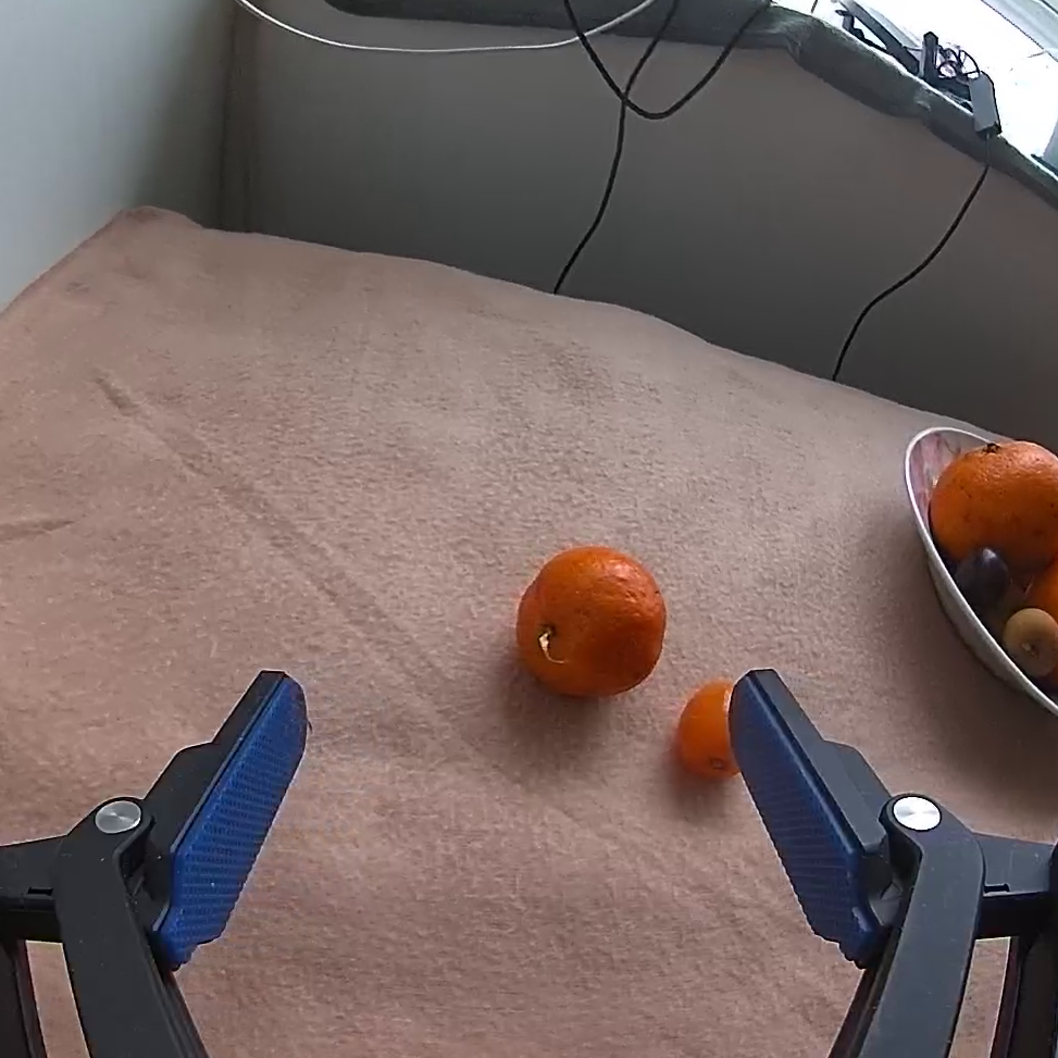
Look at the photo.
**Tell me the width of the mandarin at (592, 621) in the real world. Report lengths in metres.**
0.039 metres.

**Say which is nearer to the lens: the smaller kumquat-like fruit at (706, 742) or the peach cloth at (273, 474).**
The smaller kumquat-like fruit.

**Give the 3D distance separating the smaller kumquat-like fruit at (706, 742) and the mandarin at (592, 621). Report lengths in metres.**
0.045 metres.

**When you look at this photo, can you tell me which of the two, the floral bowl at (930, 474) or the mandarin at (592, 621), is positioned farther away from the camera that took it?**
The floral bowl.

